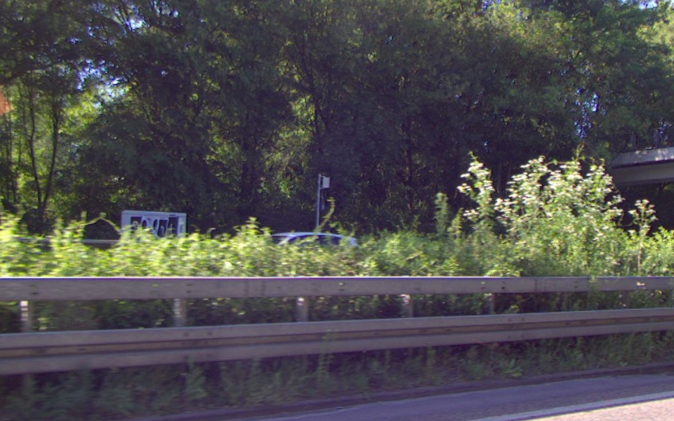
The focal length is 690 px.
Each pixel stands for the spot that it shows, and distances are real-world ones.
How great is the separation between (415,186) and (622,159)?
1101 cm

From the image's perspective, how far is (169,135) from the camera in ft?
81.5

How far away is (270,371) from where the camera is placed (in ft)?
20.7

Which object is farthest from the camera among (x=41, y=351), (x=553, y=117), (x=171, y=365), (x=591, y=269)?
(x=553, y=117)

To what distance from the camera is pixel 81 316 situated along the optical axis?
20.0 feet

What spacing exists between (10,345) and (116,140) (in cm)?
1877

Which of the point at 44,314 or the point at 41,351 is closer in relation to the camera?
the point at 41,351

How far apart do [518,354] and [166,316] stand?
4.30 metres

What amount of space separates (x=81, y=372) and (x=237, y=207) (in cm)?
2288

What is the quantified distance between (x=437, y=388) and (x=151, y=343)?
305 centimetres

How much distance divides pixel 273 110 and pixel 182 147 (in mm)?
4302

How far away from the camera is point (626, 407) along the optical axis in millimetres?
6618

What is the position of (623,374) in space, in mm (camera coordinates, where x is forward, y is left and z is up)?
(8360, -3447, -1909)

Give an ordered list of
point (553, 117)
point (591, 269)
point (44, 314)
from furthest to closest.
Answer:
point (553, 117)
point (591, 269)
point (44, 314)

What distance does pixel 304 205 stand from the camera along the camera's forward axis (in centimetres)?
3147

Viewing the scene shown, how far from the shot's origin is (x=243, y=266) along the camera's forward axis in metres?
7.04

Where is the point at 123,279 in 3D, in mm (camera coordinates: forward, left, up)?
(5849, 1859, -572)

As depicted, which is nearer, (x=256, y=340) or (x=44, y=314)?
(x=44, y=314)

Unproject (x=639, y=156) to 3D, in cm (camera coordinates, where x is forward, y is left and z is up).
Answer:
(3533, -1512, 254)

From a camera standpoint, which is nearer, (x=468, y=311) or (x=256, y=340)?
(x=256, y=340)

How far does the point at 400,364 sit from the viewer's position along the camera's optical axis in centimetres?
741

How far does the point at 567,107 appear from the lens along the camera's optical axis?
31.3 metres

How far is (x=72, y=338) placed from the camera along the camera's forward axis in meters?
5.38
